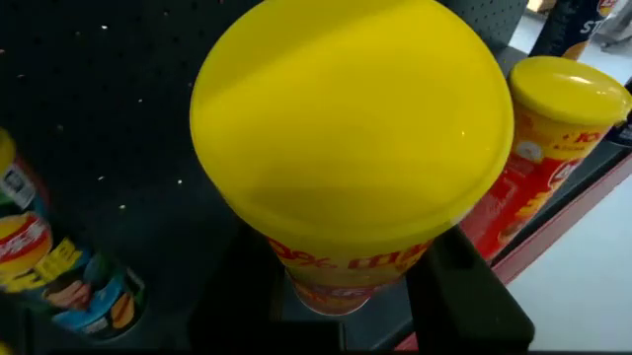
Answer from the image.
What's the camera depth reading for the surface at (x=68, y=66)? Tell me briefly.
Somewhere near 275 millimetres.
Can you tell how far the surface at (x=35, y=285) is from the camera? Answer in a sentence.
The surface at (x=35, y=285) sits about 205 millimetres away.
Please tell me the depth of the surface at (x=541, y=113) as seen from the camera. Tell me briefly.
204 millimetres, roughly.
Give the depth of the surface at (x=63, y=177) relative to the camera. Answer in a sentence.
It's roughly 326 millimetres from the lens.
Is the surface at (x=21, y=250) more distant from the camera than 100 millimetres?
yes
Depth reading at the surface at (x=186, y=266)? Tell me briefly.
Depth: 341 millimetres.
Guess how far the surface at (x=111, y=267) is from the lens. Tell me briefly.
Somewhere near 261 millimetres.
